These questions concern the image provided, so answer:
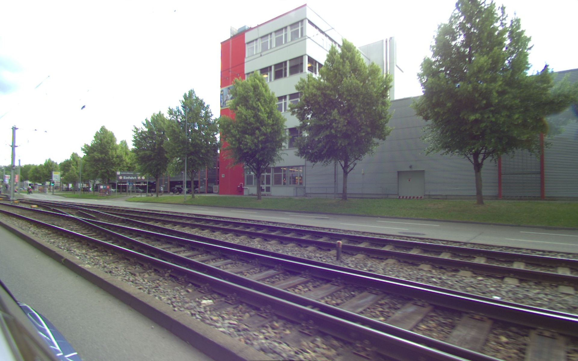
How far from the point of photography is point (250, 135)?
27843mm

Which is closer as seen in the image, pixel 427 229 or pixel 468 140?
pixel 427 229

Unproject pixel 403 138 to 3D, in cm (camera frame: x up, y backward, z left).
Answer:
(371, -2789, -1105)

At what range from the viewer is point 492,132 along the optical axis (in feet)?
54.6

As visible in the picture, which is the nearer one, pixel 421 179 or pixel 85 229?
pixel 85 229

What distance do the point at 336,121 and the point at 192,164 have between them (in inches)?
792

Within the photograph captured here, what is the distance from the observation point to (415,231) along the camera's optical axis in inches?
417

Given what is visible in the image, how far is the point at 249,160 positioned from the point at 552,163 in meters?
23.9

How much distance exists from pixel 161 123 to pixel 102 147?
71.1ft

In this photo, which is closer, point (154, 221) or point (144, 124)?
point (154, 221)

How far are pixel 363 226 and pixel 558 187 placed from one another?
18.6 metres

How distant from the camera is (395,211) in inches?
764

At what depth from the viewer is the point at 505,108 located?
17284 mm

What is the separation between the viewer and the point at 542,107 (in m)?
16.4

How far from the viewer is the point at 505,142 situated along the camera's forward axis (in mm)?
16017

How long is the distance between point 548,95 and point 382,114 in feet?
29.3

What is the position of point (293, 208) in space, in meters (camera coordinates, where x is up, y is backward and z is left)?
(-2.31, -24.81, -0.73)

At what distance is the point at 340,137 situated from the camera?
22777 mm

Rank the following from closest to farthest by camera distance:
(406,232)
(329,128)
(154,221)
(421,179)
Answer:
(406,232), (154,221), (329,128), (421,179)

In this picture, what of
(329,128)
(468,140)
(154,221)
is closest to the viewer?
(154,221)

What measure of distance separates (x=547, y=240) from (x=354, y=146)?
14.7m

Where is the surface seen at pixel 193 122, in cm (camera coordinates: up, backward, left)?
(646, -3527, 1066)

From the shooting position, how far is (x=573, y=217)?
14.1 m
